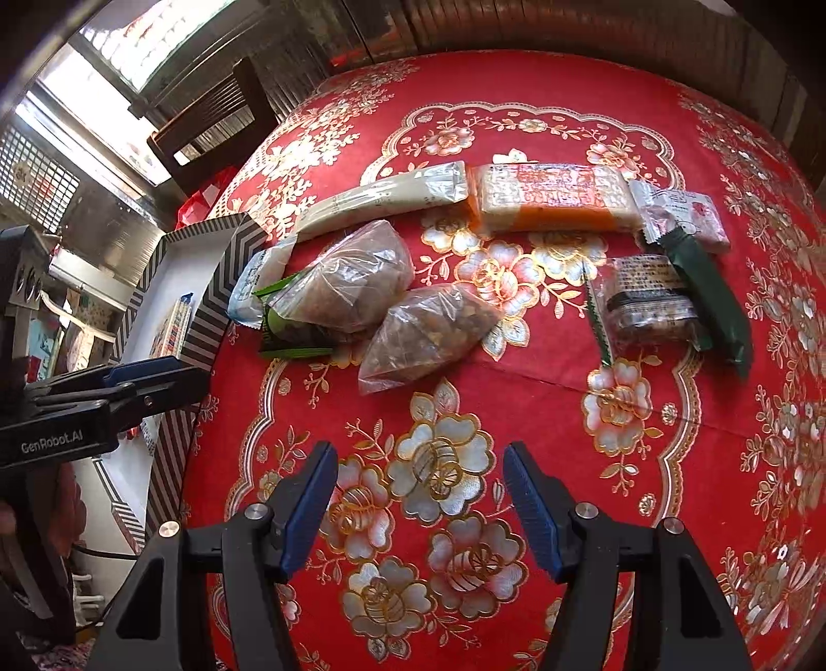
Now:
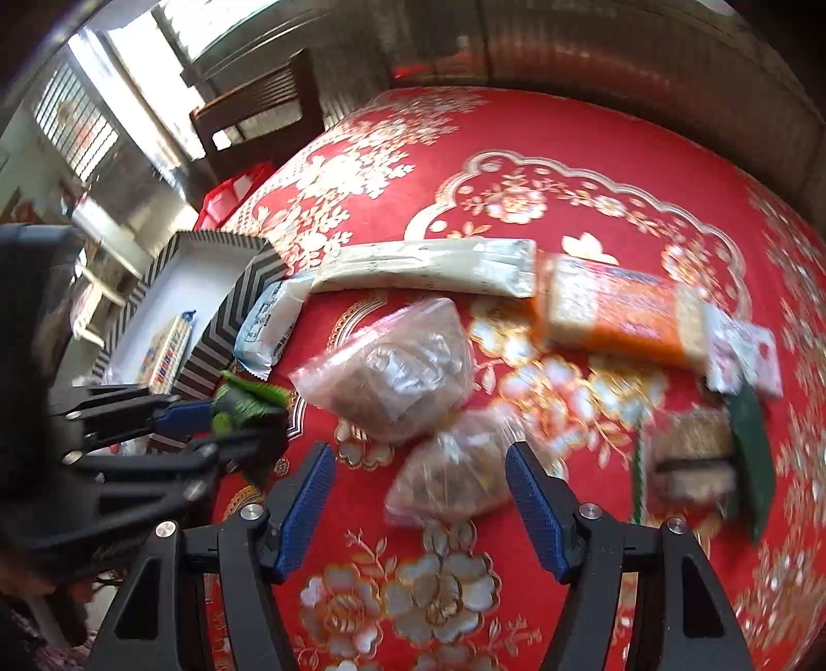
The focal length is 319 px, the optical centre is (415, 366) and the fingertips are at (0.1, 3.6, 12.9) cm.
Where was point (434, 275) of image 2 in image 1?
[385, 203]
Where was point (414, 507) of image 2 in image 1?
[382, 374]
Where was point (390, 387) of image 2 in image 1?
[341, 280]
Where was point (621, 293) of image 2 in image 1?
[543, 180]
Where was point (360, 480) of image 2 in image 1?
[350, 376]
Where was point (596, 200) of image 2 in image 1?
[519, 123]
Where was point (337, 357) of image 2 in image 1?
[304, 279]
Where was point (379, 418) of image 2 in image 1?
[339, 311]
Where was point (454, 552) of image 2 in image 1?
[442, 416]
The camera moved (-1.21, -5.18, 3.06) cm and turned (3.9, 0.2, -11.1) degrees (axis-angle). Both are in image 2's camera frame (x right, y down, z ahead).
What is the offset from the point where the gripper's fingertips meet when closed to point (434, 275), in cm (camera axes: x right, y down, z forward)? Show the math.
Same point in image 1: (385, 203)
Lens distortion: too large to triangulate
Depth: about 18.5 cm
Right of the camera = (x - centre x) * depth / focal length = (434 - 415) * 18.5 / 319 = 1.1 cm
Down from the camera = (y - centre y) * depth / focal length = (275 - 366) * 18.5 / 319 = -5.3 cm
From the fingertips = (right, down, depth) - fingertips = (1.1, -5.3, 18.5) - (0.1, 3.6, 12.9) = (1.0, -8.9, 5.6) cm
If I closed now, would that point be between the fingertips? no
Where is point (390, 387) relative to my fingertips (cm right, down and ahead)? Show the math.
Same point in image 1: (341, 280)
Lens distortion: small
Corrected for the turn = (341, 280) rotated by (-3.9, -0.2, 11.1) degrees = (357, 290)
Parallax in y = 290 - 387 = -97 px
Pixels from centre = 290 - 366 = -76 px
Depth = (focal length * move down - pixels from centre * move ahead) / parallax = (319 * (-5.18) - (-76) * 3.06) / (-97) = (-1652.42 - (-232.56)) / (-97) = -1419.86 / (-97) = 14.6 cm
Right of the camera = (x - centre x) * depth / focal length = (390 - 415) * 14.6 / 319 = -1.1 cm
Down from the camera = (y - centre y) * depth / focal length = (387 - 366) * 14.6 / 319 = 1.0 cm
From the fingertips = (right, down, depth) - fingertips = (-1.1, 1.0, 14.6) - (0.1, 3.6, 12.9) = (-1.2, -2.6, 1.7) cm
If I closed now, would that point be between the fingertips? no
